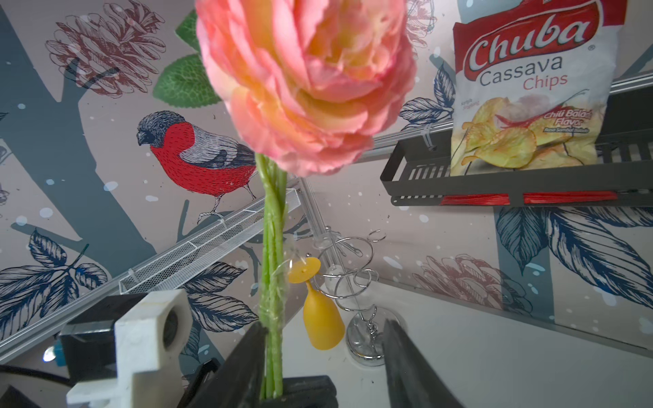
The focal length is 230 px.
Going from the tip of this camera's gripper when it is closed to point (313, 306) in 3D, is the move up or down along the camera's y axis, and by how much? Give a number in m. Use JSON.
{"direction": "down", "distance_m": 0.153}

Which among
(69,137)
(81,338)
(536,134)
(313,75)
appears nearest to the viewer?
(313,75)

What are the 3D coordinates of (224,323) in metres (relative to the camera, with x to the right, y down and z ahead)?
(-0.289, 0.330, 0.661)

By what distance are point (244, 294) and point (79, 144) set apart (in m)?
0.511

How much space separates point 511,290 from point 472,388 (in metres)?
0.228

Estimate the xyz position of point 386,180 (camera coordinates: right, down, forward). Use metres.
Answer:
(0.120, -0.038, 0.443)

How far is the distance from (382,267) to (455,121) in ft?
1.707

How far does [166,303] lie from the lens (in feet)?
0.412

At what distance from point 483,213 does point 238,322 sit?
27.96 inches

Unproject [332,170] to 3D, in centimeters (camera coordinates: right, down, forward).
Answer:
(0.3, -1.0, 7.8)

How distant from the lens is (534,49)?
29.0 centimetres

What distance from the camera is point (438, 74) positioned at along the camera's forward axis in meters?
0.448

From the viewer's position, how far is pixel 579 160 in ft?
0.882

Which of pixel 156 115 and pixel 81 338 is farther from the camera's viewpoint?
pixel 156 115

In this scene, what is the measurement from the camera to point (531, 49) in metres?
0.292

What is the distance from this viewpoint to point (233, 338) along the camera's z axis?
675 mm

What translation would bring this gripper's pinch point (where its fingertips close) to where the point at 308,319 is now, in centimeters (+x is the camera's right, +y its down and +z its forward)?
(-3.5, 18.1, 38.3)

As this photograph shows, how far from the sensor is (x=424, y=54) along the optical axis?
0.449 metres

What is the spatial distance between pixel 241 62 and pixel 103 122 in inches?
24.87

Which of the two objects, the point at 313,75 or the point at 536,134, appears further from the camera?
the point at 536,134

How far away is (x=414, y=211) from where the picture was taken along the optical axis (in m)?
0.613

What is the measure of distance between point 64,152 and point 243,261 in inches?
17.82

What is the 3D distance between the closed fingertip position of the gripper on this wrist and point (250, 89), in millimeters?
89

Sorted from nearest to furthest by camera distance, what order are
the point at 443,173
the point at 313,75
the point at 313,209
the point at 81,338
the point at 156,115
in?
the point at 313,75
the point at 81,338
the point at 443,173
the point at 156,115
the point at 313,209

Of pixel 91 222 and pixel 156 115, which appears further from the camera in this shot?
pixel 156 115

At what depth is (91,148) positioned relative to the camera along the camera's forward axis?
18.81 inches

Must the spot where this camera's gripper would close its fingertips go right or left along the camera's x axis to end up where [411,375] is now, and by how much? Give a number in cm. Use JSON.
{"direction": "right", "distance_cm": 2.5}
